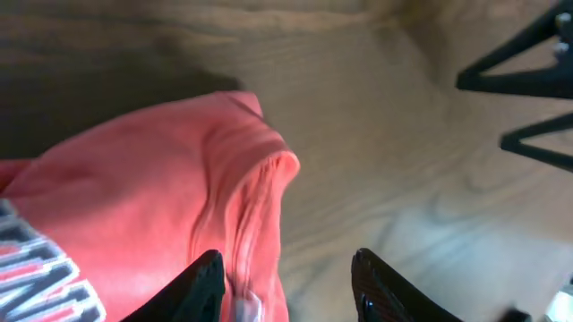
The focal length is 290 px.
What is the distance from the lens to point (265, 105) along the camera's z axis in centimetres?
21.5

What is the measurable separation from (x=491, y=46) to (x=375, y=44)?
22.6 cm

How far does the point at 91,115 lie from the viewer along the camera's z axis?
6.31 inches

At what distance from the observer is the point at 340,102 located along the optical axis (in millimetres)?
252

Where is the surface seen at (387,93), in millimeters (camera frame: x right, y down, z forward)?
(96, -66, 281)

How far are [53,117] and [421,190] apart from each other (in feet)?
1.013

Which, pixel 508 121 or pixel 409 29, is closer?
pixel 409 29

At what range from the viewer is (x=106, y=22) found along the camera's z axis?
0.165 meters

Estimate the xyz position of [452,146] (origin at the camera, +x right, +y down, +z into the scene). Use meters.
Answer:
(0.189, -0.018, 0.334)

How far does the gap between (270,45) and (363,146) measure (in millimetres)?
118

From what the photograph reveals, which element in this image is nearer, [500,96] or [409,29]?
[409,29]

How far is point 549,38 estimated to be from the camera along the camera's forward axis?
17.8 centimetres

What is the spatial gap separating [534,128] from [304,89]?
204mm

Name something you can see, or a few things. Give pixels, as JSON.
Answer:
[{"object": "shirt", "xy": [161, 197]}]

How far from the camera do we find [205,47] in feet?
0.635

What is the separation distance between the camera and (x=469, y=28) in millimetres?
362

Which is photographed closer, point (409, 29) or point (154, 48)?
point (154, 48)

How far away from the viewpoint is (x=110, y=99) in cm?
16.5
